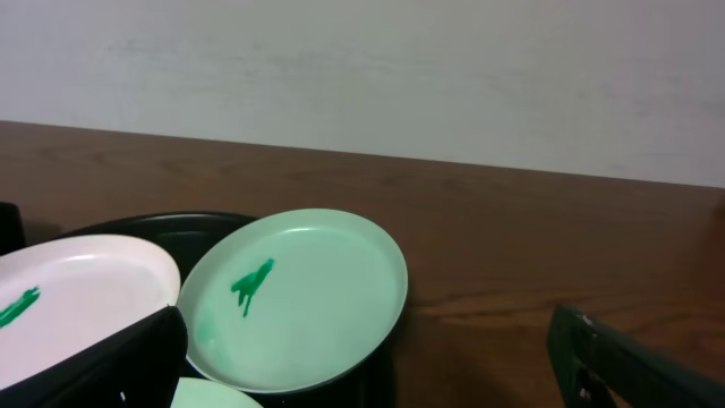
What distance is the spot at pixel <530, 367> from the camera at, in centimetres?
Depth: 27.8 centimetres.
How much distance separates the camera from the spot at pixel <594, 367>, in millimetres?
The depth is 77 millimetres.
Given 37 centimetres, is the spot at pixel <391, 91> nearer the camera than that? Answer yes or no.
No
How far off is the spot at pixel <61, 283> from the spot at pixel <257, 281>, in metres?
Approximately 0.173 metres.
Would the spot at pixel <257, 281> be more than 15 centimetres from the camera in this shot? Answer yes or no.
Yes
